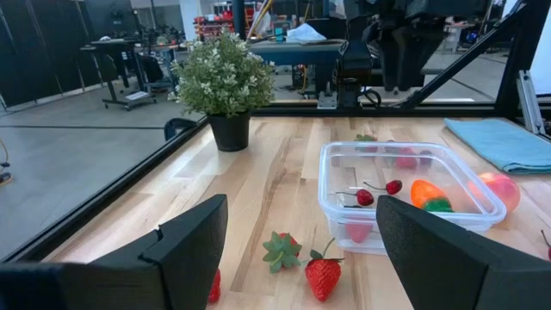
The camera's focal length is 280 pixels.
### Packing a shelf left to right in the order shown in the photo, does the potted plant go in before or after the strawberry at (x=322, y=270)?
before

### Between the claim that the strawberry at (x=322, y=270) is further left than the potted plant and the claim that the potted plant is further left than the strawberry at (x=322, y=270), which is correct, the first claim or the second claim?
the second claim

